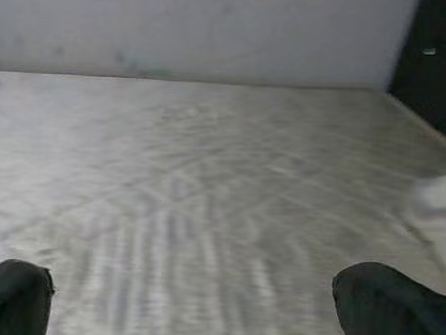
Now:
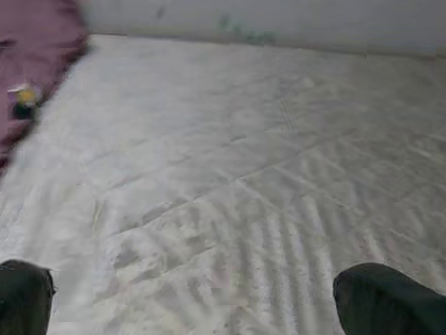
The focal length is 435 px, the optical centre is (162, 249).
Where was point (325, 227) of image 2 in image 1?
[171, 236]
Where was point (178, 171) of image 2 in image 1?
[46, 192]
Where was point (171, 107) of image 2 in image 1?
[55, 135]
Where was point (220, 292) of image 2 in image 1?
[57, 297]
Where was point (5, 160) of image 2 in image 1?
out of view
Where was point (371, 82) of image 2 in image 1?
[248, 109]
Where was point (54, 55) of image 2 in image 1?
out of view
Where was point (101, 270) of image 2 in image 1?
out of view
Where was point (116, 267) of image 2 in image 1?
out of view
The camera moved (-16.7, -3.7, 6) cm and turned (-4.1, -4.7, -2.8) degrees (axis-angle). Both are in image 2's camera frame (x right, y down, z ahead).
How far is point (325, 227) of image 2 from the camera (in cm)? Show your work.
In image 1: (171, 236)
Lens distortion: small
Corrected for the turn = (171, 236) rotated by (4.1, 4.7, 2.8) degrees = (208, 206)
Disparity in x = 208 − 325 = -117 px
Pixels from centre = 208 − 162 = 46 px
Depth = (focal length × move right − pixels from centre × move ahead) / disparity = (435 × (-16.7) − 46 × 6) / (-117) = (-7264.5 − 276) / (-117) = -7540.5 / (-117) = 64.4 cm
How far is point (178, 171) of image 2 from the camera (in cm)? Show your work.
In image 1: (46, 192)
Lens distortion: small
Corrected for the turn = (46, 192) rotated by (4.1, 4.7, 2.8) degrees = (86, 157)
Disparity in x = 86 − 178 = -92 px
Pixels from centre = 86 − 162 = -76 px
Depth = (focal length × move right − pixels from centre × move ahead) / disparity = (435 × (-16.7) − (-76) × 6) / (-92) = (-7264.5 − (-456)) / (-92) = -6808.5 / (-92) = 74.0 cm
